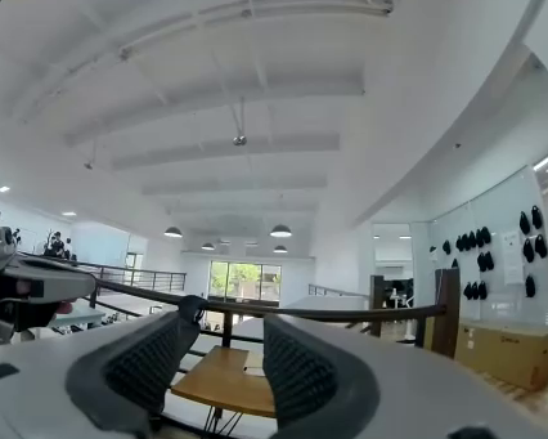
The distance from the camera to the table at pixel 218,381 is 70 cm.
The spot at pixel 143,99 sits 225 cm from the camera.
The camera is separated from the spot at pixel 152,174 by 442 cm.
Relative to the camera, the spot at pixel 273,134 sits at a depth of 351 cm.
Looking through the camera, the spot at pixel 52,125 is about 197 cm away.
